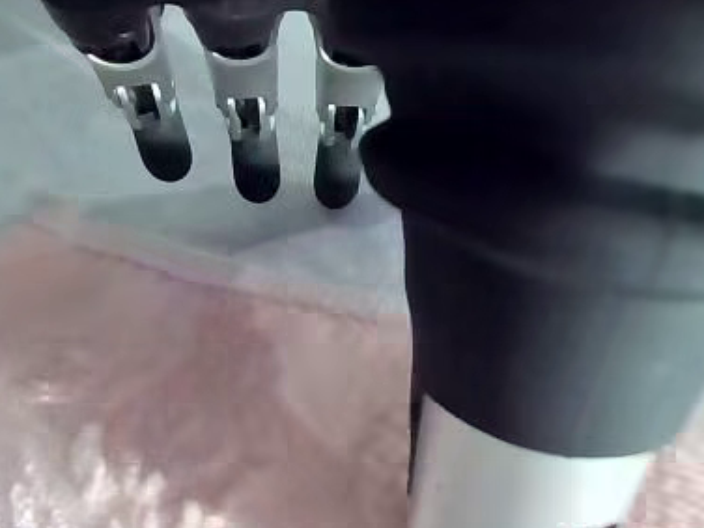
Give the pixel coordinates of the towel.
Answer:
(122, 459)

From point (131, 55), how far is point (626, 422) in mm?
115

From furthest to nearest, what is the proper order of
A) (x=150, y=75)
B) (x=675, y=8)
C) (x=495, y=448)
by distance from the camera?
(x=150, y=75), (x=495, y=448), (x=675, y=8)

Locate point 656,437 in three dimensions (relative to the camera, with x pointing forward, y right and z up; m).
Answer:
(0.065, 0.036, -0.020)

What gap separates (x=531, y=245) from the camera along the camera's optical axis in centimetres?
5.2

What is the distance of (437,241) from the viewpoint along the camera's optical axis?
0.199ft

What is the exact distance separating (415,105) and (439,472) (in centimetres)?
4.9

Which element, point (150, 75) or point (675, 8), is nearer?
point (675, 8)

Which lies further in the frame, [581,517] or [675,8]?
[581,517]

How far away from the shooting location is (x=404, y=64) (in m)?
0.057

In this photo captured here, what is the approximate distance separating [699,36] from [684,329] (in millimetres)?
28

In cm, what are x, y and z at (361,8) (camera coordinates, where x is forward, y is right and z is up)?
(6.1, 0.1, 2.8)

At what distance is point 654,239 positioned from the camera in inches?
1.96

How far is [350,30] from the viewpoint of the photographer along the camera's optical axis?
6.5 centimetres

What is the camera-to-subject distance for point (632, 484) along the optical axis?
0.226ft

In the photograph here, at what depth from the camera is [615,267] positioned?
0.051 metres

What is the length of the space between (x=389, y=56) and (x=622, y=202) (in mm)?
28

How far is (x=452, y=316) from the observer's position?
0.064 metres
